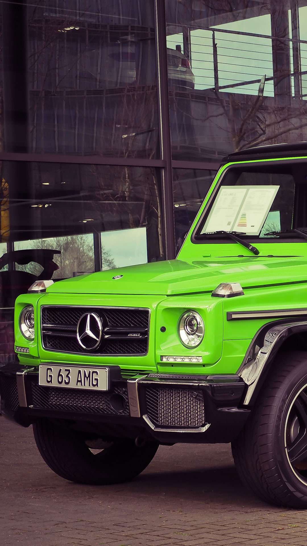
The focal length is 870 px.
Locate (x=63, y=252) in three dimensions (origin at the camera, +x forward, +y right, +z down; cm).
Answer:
(1076, -111, -25)

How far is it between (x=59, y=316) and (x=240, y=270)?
116 cm

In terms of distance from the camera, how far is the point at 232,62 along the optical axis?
12570 millimetres

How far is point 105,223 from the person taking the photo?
11094 millimetres

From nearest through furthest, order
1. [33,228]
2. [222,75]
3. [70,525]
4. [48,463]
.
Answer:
[70,525], [48,463], [33,228], [222,75]

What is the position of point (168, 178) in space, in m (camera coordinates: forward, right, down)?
(11.62, 0.21, -1.26)

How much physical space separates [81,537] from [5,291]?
6.11 meters

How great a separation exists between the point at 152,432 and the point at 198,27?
8.70 meters

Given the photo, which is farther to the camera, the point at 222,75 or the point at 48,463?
the point at 222,75

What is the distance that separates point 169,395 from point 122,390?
304 mm

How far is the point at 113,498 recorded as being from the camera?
5.50m

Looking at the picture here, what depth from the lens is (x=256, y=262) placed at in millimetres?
5523

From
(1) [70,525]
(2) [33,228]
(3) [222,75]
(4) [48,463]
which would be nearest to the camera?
(1) [70,525]

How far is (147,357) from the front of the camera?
4875 mm

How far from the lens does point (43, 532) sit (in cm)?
463

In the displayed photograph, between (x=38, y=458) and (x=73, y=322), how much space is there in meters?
2.35

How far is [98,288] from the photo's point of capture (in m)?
5.28

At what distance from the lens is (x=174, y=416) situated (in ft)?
15.4

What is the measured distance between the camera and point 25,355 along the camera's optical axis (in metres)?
5.66

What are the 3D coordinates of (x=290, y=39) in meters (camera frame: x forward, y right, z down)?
(13.36, 2.10, -3.57)

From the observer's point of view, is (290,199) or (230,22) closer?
(290,199)

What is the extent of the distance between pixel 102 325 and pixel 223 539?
141 centimetres

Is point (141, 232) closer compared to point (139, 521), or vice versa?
point (139, 521)
